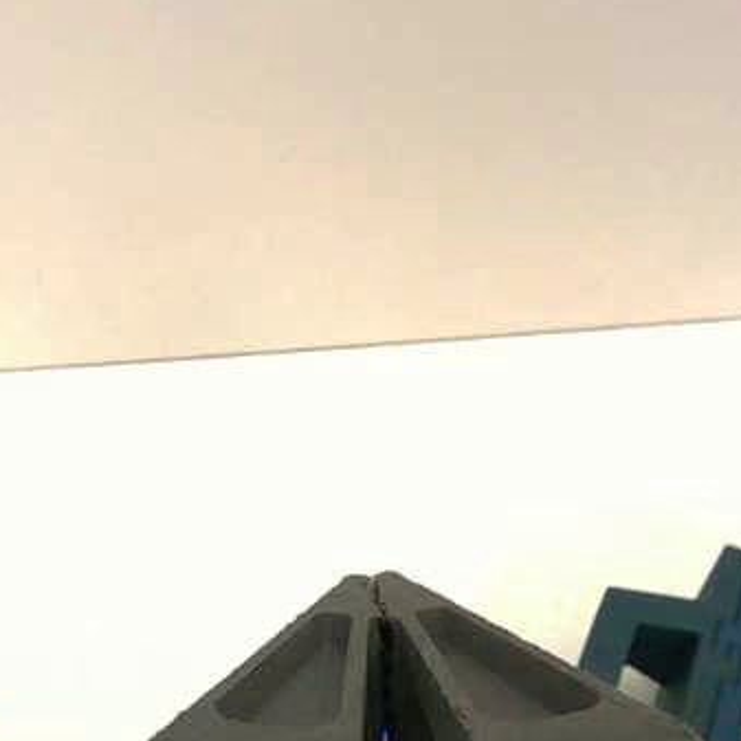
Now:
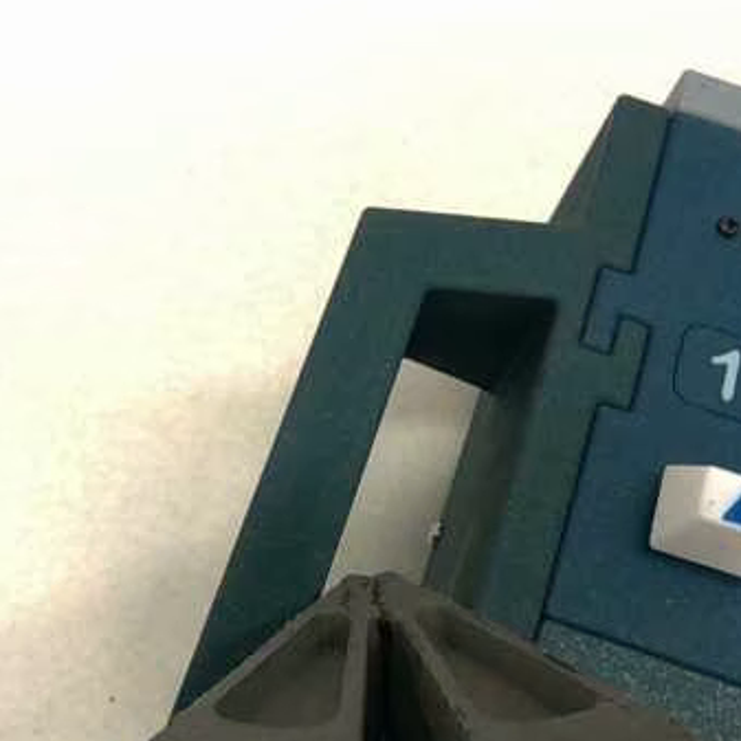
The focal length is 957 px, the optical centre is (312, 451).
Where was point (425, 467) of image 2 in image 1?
hidden
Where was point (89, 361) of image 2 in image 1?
hidden
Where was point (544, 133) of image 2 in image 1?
[686, 556]
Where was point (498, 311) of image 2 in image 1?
[671, 638]
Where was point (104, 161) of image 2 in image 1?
[434, 556]
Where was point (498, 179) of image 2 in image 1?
[659, 580]
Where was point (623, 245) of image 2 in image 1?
[730, 611]
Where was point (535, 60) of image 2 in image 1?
[678, 515]
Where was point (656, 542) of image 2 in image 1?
out of view
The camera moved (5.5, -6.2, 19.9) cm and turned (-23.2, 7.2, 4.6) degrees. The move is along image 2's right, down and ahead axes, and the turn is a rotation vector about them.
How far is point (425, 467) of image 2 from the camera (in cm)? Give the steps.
In image 1: hidden, so can't triangulate
Estimated depth ≈ 24.2 cm
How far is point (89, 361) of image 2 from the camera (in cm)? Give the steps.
In image 1: hidden, so can't triangulate
Estimated depth ≈ 24.5 cm
